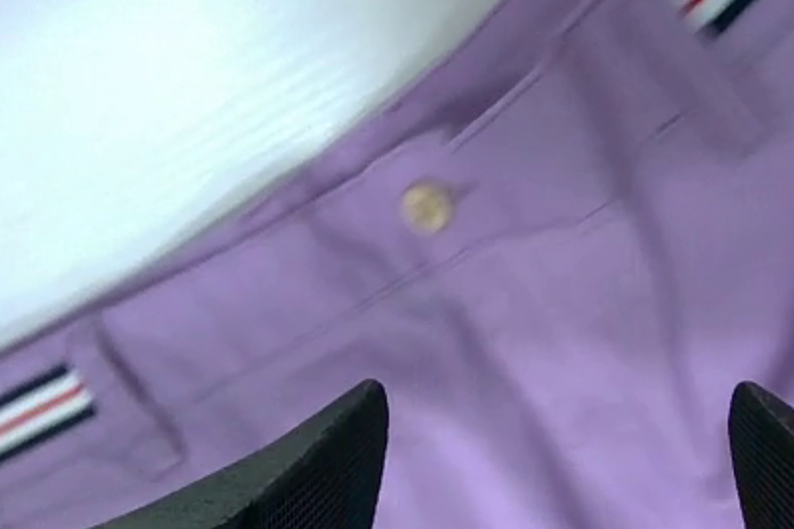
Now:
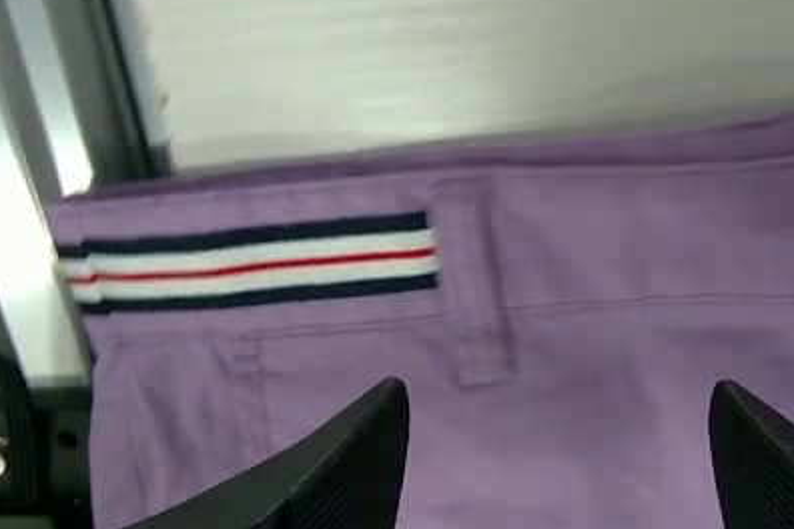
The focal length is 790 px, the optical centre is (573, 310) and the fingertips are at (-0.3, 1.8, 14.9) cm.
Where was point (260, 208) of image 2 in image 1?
out of view
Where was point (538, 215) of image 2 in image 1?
[148, 331]
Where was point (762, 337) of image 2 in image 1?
[354, 347]
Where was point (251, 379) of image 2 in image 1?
out of view
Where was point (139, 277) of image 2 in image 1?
out of view
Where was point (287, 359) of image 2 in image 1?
[19, 510]
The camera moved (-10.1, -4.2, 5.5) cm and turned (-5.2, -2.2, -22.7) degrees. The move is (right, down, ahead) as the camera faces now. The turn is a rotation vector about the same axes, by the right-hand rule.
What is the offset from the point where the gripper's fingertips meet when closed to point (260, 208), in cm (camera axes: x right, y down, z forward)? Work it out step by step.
Same point in image 1: out of view, so can't triangulate
Estimated depth ≈ 19.2 cm
Right of the camera = (x - centre x) × depth / focal length = (260 - 573) × 19.2 / 790 = -7.6 cm
Down from the camera = (y - centre y) × depth / focal length = (208 - 310) × 19.2 / 790 = -2.5 cm
Offset = (right, down, depth) - fingertips = (-7.6, -2.5, 19.2) - (-0.3, 1.8, 14.9) = (-7.3, -4.3, 4.3) cm
Between the fingers? no
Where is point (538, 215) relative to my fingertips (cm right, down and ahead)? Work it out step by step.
Same point in image 1: (148, 331)
Lens distortion: small
Without the rotation = (148, 331) rotated by (5.2, 2.2, 22.7) degrees = (220, 103)
Shift in x = 220 - 538 = -318 px
Pixels from centre = 220 - 573 = -353 px
Depth = (focal length × move right - pixels from centre × move ahead) / shift = (790 × (-10.1) - (-353) × 5.5) / (-318) = (-7979 - (-1941.5)) / (-318) = -6037.5 / (-318) = 19.0 cm
Right of the camera = (x - centre x) × depth / focal length = (538 - 573) × 19.0 / 790 = -0.8 cm
Down from the camera = (y - centre y) × depth / focal length = (215 - 310) × 19.0 / 790 = -2.3 cm
Offset = (right, down, depth) - fingertips = (-0.8, -2.3, 19.0) - (-0.3, 1.8, 14.9) = (-0.5, -4.1, 4.1) cm
Between the fingers? no
